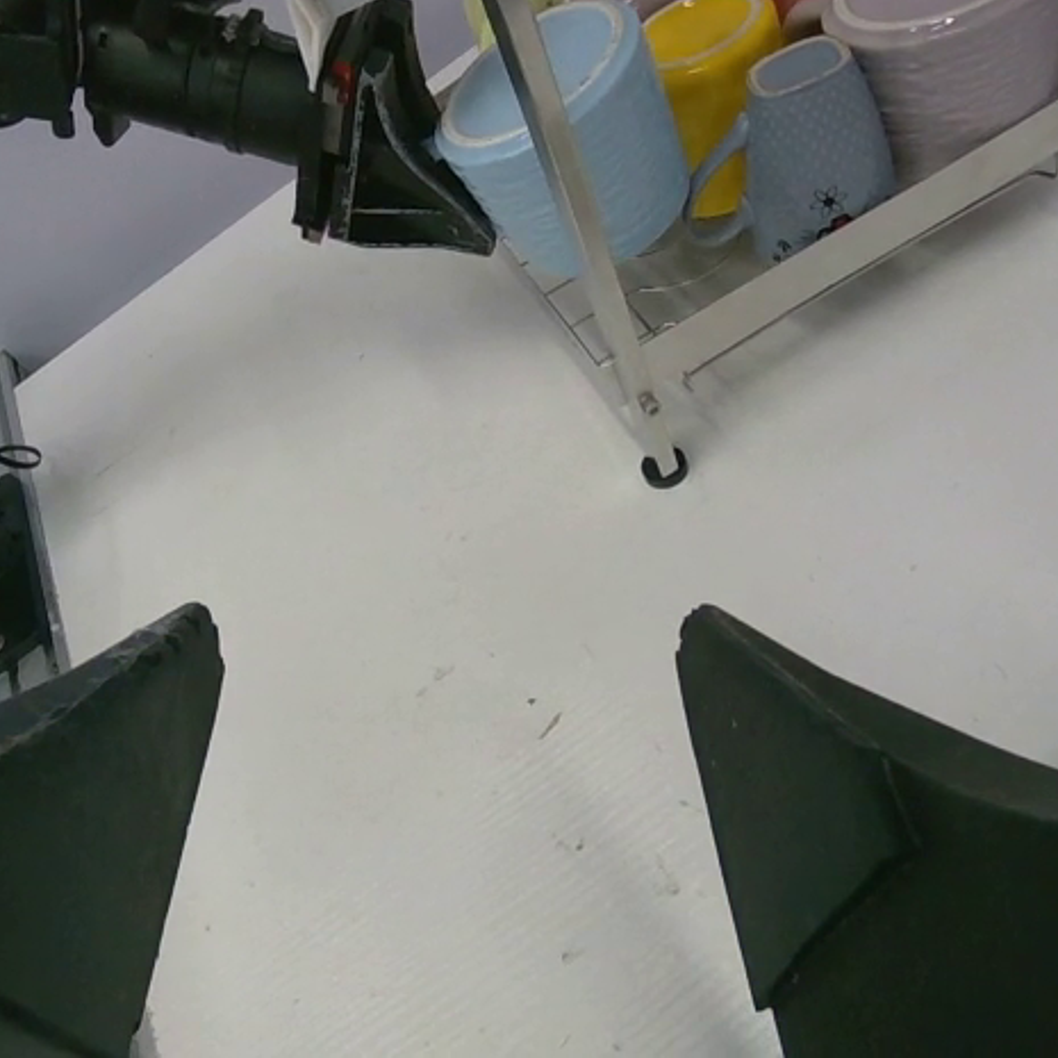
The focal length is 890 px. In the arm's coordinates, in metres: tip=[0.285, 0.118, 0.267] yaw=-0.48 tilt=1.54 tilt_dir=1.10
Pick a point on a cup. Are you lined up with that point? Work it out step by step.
Cup: at (811, 130)
Going straight down, the gripper lands at: (723, 938)
Error right in the image ≈ 0.114 m
Error up in the image ≈ 0.296 m
Image right, in the arm's axes = (cos(yaw), sin(yaw)) = (cos(-0.48), sin(-0.48)) = (0.887, -0.462)
Image up, in the arm's axes = (-sin(yaw), cos(yaw)) = (0.462, 0.887)
Move = error right * image right + error up * image up = 0.114 * (0.887, -0.462) + 0.296 * (0.462, 0.887) = (0.238, 0.210) m
Target = tip + move = (0.285, 0.118) + (0.238, 0.210) = (0.523, 0.328) m
Distance to move = sqrt(0.238^2 + 0.210^2) = 0.317 m
Lined up (within 0.02 m)? 0.317 >= 0.02, so no
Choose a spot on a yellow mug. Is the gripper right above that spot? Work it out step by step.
Yellow mug: at (711, 35)
Going straight down, the gripper lands at: (723, 938)
Error right in the image ≈ 0.089 m
Error up in the image ≈ 0.384 m
Image right, in the arm's axes = (cos(yaw), sin(yaw)) = (cos(-0.48), sin(-0.48)) = (0.887, -0.462)
Image up, in the arm's axes = (-sin(yaw), cos(yaw)) = (0.462, 0.887)
Move = error right * image right + error up * image up = 0.089 * (0.887, -0.462) + 0.384 * (0.462, 0.887) = (0.256, 0.299) m
Target = tip + move = (0.285, 0.118) + (0.256, 0.299) = (0.541, 0.417) m
Distance to move = sqrt(0.256^2 + 0.299^2) = 0.394 m
Lined up (within 0.02 m)? 0.394 >= 0.02, so no
